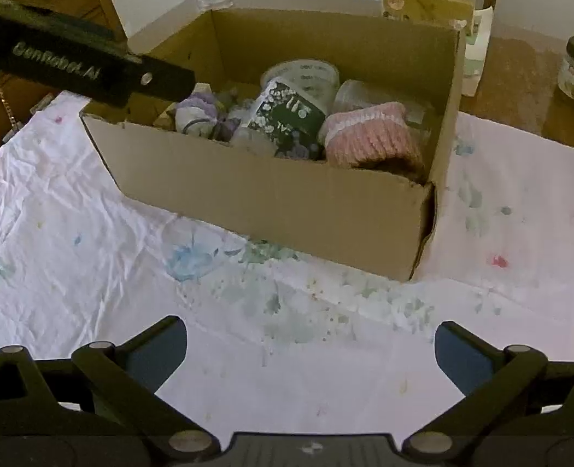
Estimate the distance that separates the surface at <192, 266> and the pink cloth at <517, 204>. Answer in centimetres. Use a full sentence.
A straight line from the surface at <192, 266> to the pink cloth at <517, 204> would be 28.6 cm long.

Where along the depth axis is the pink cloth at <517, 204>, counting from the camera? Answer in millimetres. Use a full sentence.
The range from the camera to the pink cloth at <517, 204> is 320 mm.

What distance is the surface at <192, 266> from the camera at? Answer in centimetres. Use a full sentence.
The camera sees the surface at <192, 266> at a depth of 32.6 cm.

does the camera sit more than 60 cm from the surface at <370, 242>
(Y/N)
N.

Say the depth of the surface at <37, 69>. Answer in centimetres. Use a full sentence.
In this image, the depth of the surface at <37, 69> is roughly 11.7 cm.

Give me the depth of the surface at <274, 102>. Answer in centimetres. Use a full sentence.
The surface at <274, 102> appears at a camera distance of 32.9 cm.

